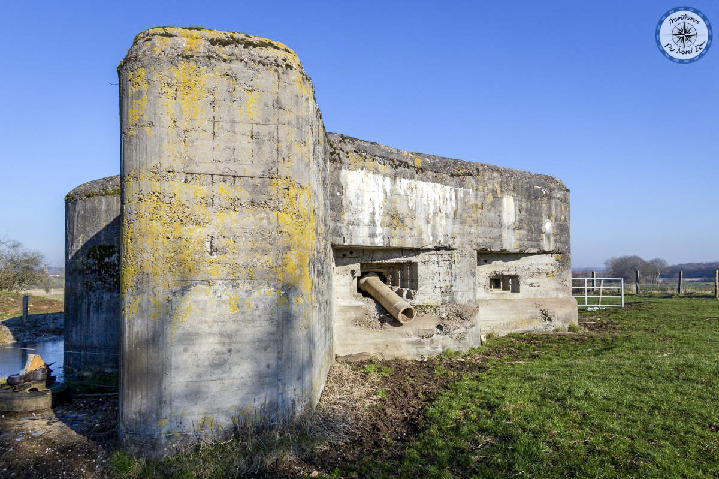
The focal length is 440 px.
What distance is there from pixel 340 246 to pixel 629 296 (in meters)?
21.4

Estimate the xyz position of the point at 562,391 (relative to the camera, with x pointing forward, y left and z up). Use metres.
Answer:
(5.89, -2.73, -2.05)

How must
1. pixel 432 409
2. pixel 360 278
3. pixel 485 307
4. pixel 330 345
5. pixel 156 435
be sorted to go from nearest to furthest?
pixel 156 435 → pixel 432 409 → pixel 330 345 → pixel 360 278 → pixel 485 307

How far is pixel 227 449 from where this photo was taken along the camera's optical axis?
3.96 metres

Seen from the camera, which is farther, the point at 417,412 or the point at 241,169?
the point at 417,412

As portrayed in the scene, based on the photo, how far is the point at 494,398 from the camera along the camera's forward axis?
5.75m

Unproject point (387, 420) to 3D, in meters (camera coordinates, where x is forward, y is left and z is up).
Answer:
(5.15, -0.33, -2.13)

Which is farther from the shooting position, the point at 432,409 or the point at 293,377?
the point at 432,409

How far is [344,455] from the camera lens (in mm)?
4219

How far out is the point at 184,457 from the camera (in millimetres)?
3854

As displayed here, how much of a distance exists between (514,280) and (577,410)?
655 centimetres

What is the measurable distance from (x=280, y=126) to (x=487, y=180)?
6802mm

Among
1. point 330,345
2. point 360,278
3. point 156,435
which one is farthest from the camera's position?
point 360,278

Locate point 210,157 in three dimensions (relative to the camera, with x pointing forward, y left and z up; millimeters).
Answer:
(4277, 1460, 796)

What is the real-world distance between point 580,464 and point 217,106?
4.76 metres

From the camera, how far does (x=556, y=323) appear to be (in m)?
11.5

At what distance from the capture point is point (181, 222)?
4184 millimetres

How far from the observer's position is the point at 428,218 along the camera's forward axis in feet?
29.2

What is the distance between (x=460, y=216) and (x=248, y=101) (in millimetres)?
6166

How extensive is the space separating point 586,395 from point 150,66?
6.37 meters

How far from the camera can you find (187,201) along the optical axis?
13.8ft

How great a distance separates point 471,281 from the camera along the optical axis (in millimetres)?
9594

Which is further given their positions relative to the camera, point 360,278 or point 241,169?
point 360,278
